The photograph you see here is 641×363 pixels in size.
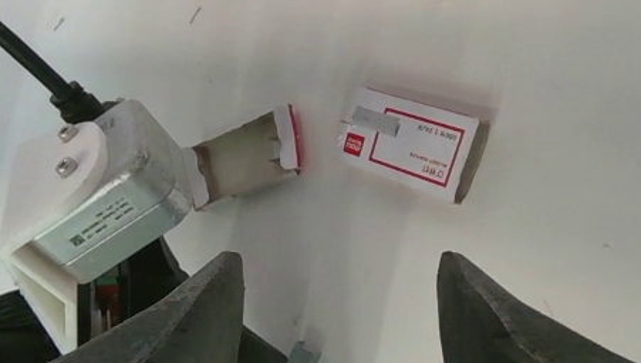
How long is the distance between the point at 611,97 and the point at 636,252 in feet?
0.210

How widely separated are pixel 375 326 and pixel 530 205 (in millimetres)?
91

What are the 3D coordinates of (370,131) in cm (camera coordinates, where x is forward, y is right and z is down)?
(29.0, 2.4, -2.3)

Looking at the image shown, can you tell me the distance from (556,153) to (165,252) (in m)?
0.167

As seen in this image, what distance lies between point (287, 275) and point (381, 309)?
0.057m

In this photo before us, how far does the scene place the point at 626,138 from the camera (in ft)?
0.790

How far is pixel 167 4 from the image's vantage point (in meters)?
0.408

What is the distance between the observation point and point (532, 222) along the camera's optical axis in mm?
256

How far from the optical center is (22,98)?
1.589 ft

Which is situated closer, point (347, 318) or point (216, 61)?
point (347, 318)

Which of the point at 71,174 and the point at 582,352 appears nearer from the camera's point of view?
the point at 582,352

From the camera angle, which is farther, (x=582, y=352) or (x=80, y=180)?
(x=80, y=180)

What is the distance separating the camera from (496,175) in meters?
0.267

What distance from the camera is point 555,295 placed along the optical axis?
0.805ft

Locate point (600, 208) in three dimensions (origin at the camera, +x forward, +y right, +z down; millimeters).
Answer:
(241, 113, 11)

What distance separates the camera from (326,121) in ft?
1.059

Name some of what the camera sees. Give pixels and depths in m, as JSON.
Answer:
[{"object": "white label", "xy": [414, 141], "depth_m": 0.277}]

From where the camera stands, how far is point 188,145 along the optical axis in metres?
0.376
